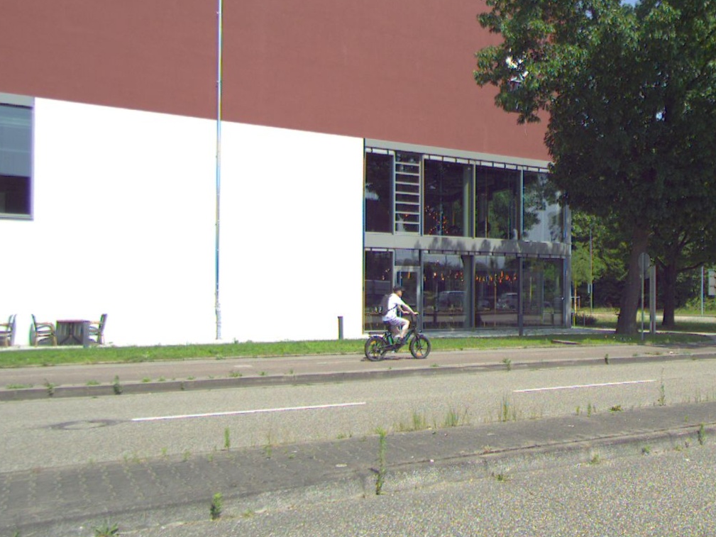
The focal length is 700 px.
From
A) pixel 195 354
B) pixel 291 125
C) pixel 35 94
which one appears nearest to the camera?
pixel 195 354

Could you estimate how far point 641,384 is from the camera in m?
10.8

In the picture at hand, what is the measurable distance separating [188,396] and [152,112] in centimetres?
1544

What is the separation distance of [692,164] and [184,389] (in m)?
16.8

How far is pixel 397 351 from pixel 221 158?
11681 mm

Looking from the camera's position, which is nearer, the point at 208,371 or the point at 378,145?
the point at 208,371

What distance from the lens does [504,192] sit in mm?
34848

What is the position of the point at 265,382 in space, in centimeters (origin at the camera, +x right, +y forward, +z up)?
(-166, 1334, -202)

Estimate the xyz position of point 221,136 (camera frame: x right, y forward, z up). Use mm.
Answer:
(-4578, 24971, 4329)

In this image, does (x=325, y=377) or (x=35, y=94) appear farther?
(x=35, y=94)

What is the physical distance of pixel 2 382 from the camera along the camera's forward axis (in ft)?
39.5

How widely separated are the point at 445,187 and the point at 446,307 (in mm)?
5731

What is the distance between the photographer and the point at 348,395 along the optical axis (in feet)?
34.3

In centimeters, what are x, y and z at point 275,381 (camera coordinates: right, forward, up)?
(-149, 1331, -202)

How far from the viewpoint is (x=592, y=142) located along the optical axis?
2144 centimetres

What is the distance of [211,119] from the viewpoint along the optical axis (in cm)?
2484

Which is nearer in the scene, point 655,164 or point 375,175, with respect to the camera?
point 655,164

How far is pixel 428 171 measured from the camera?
33256 mm

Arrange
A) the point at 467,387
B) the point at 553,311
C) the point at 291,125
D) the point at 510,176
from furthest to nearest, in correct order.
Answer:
the point at 510,176 > the point at 553,311 > the point at 291,125 > the point at 467,387

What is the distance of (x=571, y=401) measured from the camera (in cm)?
886

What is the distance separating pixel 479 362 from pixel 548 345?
4124 mm

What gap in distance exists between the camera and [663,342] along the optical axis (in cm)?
1947

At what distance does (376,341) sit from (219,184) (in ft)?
36.5
